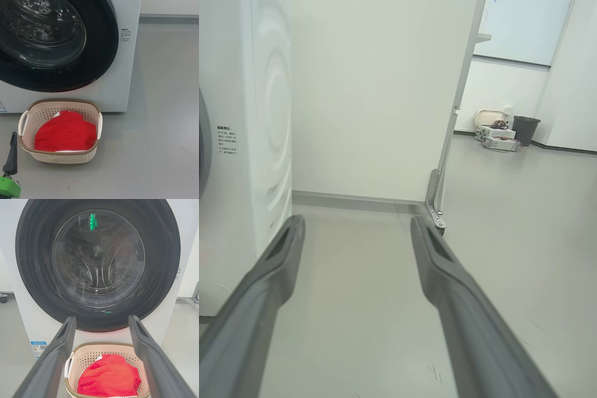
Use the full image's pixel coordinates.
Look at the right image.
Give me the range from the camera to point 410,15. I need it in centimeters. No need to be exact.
That's 86 centimeters.
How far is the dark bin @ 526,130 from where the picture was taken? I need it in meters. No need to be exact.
Its depth is about 3.09 meters.
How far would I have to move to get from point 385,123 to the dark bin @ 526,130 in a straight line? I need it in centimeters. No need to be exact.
Looks like 251 centimeters.
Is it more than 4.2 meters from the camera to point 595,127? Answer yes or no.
no
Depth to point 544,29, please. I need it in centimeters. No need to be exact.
Approximately 299 centimeters.
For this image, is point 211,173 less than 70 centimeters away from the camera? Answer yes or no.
yes
